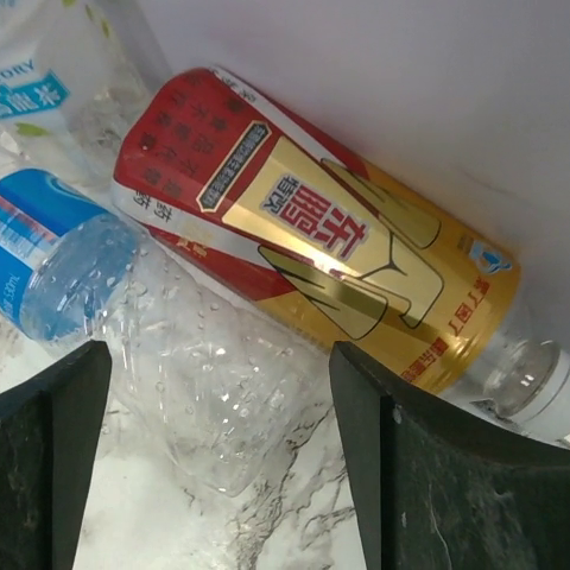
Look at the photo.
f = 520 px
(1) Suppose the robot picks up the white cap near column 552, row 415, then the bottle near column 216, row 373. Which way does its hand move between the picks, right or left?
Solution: Left.
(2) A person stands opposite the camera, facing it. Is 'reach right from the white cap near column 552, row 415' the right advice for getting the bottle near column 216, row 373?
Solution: Yes.
